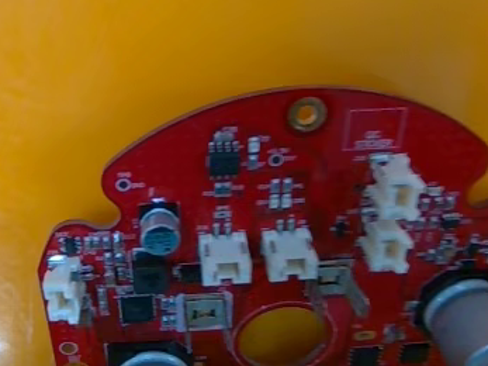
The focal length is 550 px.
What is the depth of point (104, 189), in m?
0.091
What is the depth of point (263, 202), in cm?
9.4
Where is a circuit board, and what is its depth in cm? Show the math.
Location: (353, 214)
Endpoints: (52, 349), (467, 197)
Span in the image = sqrt((467 - 52)**2 + (349 - 197)**2) = 442 px
Physical span ~ 8.2 cm
Distance from the camera = focal length * physical span / span in the image = 550 * 8.2 / 442 = 10.2 cm
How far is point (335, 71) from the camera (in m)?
0.100
